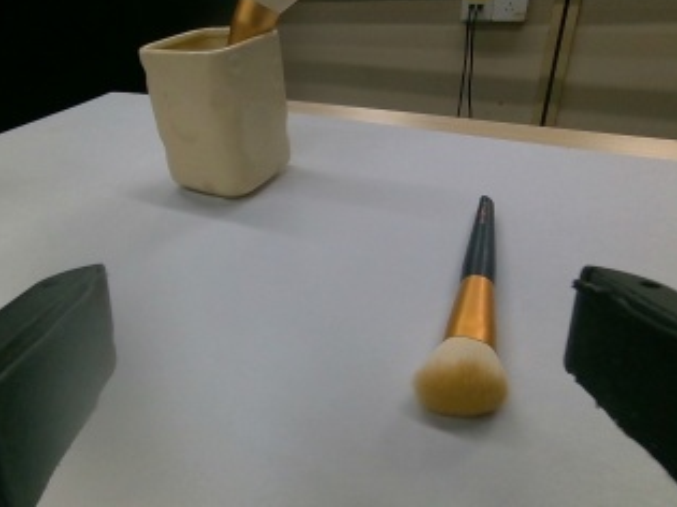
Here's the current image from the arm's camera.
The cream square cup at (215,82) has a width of 9.5 centimetres.
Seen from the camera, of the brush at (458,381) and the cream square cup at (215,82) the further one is the cream square cup.
